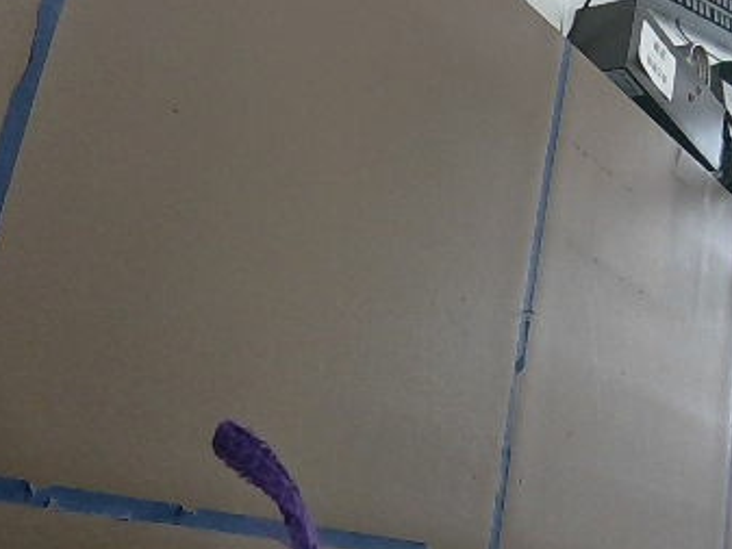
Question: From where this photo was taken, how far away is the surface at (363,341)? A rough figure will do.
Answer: approximately 60 cm

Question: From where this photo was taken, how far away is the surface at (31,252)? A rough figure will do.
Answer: approximately 45 cm

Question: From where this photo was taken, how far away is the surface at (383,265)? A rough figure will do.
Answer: approximately 61 cm

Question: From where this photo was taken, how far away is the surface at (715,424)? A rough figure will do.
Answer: approximately 97 cm

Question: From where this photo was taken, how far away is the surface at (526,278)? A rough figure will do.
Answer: approximately 73 cm

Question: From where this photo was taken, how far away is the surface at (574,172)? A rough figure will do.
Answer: approximately 79 cm

